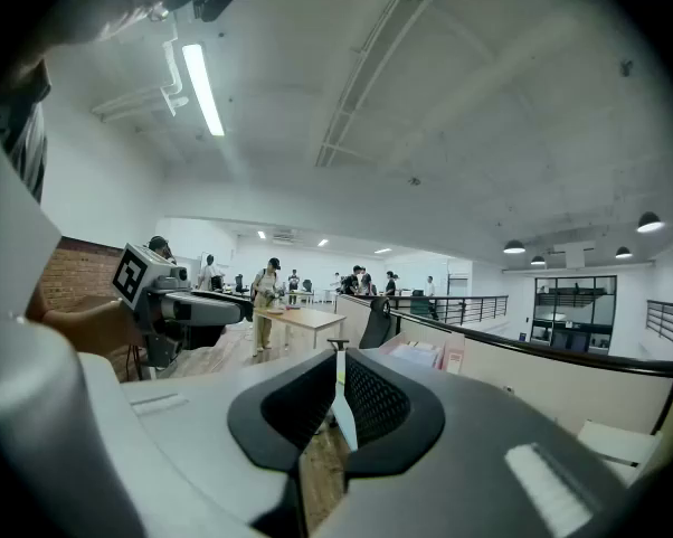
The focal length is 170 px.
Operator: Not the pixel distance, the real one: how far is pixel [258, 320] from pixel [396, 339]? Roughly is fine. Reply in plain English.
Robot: Between pixel [258, 320] and pixel [396, 339], the distance is 2.3 m.
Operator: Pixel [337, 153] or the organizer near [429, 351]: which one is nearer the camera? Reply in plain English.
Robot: Of the two, pixel [337, 153] and the organizer near [429, 351], the one nearest the camera is the organizer near [429, 351].
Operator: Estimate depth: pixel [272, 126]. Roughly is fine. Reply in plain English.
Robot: The photo places pixel [272, 126] at a depth of 2.0 m.
